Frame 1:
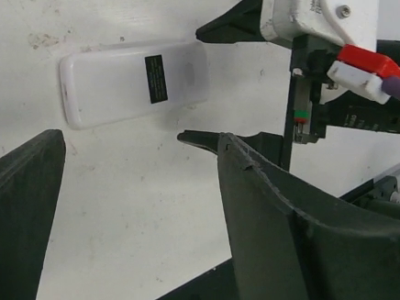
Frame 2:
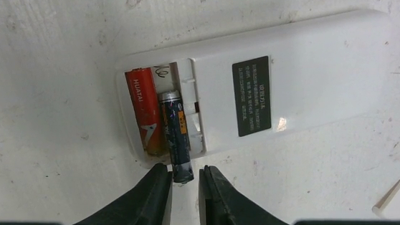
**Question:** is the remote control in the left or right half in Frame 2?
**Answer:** right

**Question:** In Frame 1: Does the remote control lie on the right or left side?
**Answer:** left

